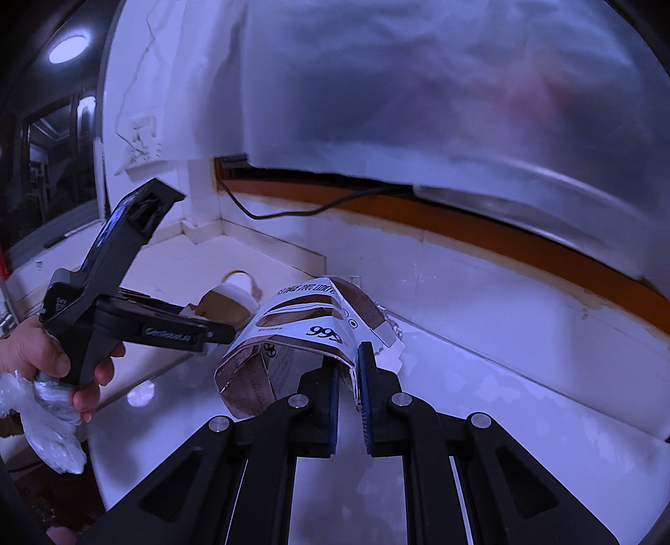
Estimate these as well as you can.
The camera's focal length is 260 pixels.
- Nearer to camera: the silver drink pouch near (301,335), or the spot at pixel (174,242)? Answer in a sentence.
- For the silver drink pouch near (301,335) versus the spot at pixel (174,242), closer to the camera is the silver drink pouch near (301,335).
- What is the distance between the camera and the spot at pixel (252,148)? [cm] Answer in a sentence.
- The estimated depth of the spot at pixel (252,148) from the camera is 20.8 cm.
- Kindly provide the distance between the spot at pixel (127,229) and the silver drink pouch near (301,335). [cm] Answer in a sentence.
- Measured point to point, the spot at pixel (127,229) and the silver drink pouch near (301,335) are 12.7 cm apart.
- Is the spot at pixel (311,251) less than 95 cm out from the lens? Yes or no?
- yes
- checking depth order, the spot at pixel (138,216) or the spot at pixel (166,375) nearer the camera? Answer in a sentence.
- Looking at the spot at pixel (138,216) and the spot at pixel (166,375), what sits nearer the lens is the spot at pixel (138,216).
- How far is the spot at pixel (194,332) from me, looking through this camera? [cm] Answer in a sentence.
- The estimated depth of the spot at pixel (194,332) from the camera is 15.5 cm.
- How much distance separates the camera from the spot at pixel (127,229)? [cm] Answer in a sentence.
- In camera coordinates, the spot at pixel (127,229) has a depth of 11.2 cm.
